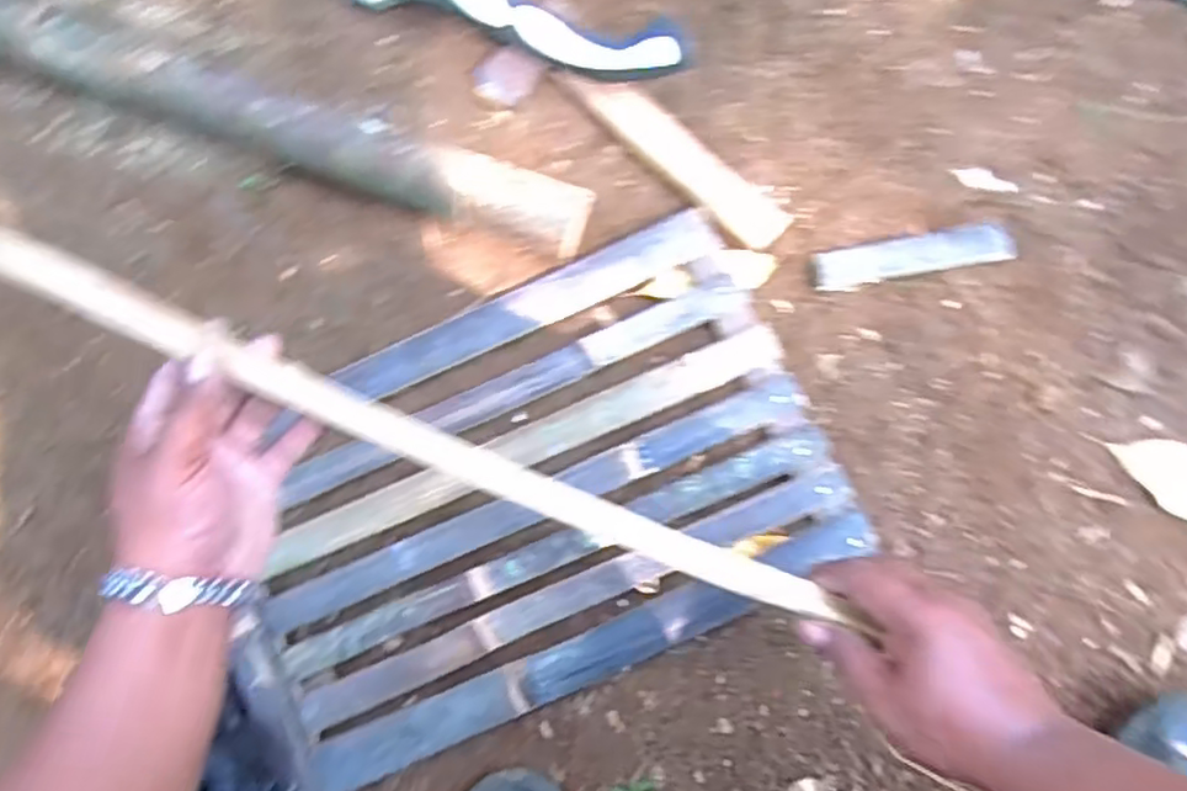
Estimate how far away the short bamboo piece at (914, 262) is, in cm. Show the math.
Endpoints: (814, 276), (1011, 238)
Actual span ≈ 15.6 cm
Span in pixels = √((1011 - 814)² + (276 - 238)²) = 201 px
Focal length ≈ 780 px
Distance = focal length · actual span / span in pixels = 780 · 15.6 / 201 = 60.5 cm
